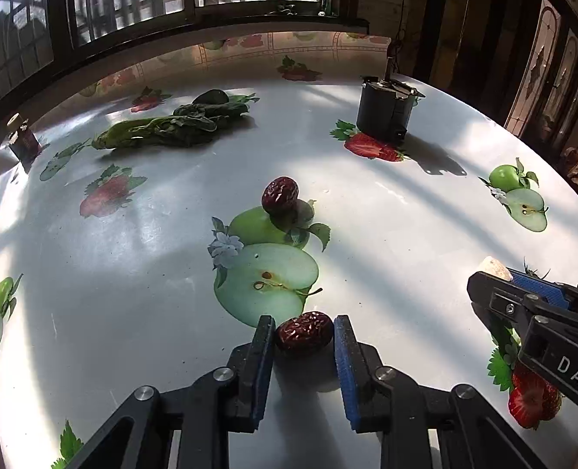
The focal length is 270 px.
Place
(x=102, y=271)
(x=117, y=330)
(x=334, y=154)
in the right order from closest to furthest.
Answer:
(x=117, y=330), (x=102, y=271), (x=334, y=154)

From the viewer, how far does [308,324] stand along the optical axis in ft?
0.363

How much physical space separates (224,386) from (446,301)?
0.133 meters

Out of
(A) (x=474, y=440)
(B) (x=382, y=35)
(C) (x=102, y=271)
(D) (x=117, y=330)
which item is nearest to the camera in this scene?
(A) (x=474, y=440)

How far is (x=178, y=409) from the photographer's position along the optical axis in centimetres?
6.1

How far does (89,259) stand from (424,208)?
26.0 centimetres

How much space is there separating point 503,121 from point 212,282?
266.5 centimetres

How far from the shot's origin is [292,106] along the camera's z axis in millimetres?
317

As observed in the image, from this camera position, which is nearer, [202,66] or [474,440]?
[474,440]

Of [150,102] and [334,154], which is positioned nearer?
[334,154]

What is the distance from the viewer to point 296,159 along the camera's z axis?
0.230 m

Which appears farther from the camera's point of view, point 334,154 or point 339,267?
point 334,154

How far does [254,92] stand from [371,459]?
0.427 meters

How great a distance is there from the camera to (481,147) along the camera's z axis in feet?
0.826

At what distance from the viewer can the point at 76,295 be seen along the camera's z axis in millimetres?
136

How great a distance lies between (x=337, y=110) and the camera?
1.019 ft

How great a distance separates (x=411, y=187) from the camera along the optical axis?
207mm

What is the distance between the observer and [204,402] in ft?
0.198

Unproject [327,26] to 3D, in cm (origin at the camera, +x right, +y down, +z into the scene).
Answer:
(14.7, -91.2, 88.8)

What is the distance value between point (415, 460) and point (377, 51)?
1.945 ft

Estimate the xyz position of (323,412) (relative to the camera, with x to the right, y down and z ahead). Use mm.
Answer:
(15, 80, 101)

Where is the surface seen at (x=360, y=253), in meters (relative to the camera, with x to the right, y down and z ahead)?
(0.044, 0.012, 0.160)

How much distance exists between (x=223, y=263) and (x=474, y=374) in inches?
6.31
